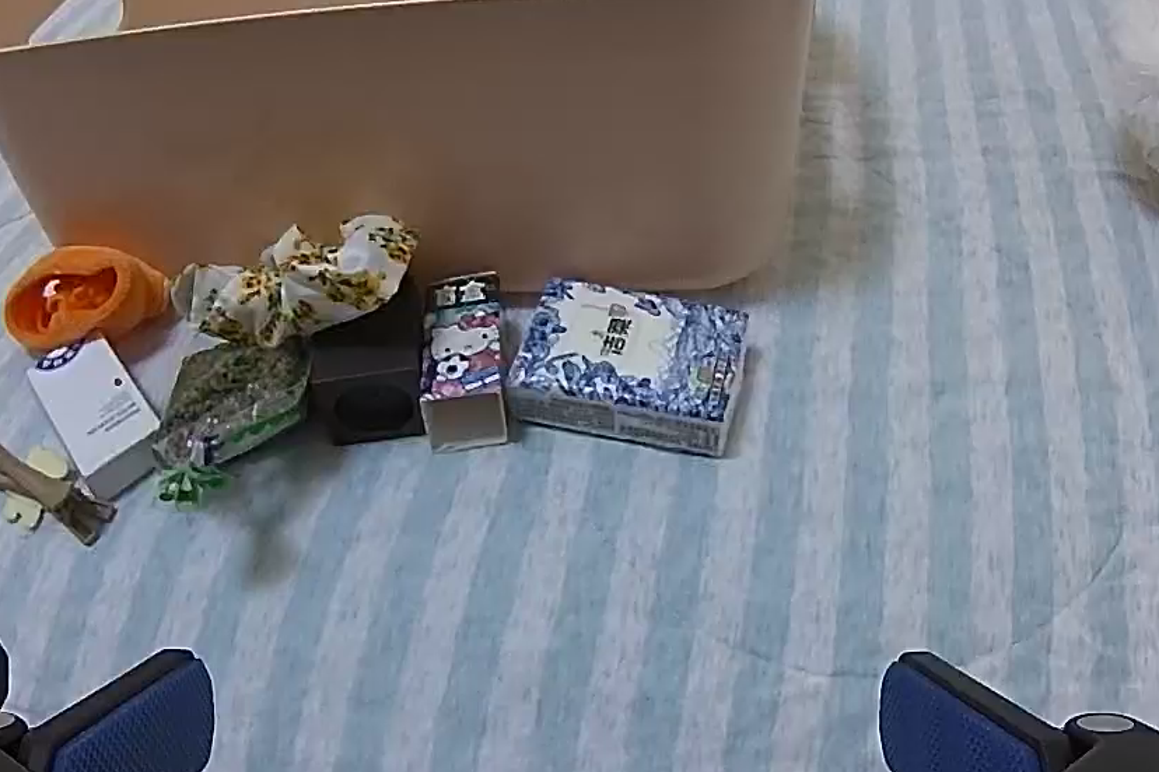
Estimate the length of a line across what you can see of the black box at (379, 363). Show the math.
Physical size: about 3.2 cm
Edges: (311, 363), (421, 364)
Size in the image = sqrt((421 - 311)^2 + (364 - 363)^2) = 110 px
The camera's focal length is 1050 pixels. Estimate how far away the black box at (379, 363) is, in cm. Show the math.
Distance = focal length * physical size / size in the image = 1050 * 3.2 / 110 = 30.5 cm
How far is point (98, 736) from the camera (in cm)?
9.9
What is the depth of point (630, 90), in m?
0.271
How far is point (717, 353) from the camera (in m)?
0.298
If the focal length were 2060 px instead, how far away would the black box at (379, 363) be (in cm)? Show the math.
Distance = focal length * physical size / size in the image = 2060 * 3.2 / 110 = 59.9 cm
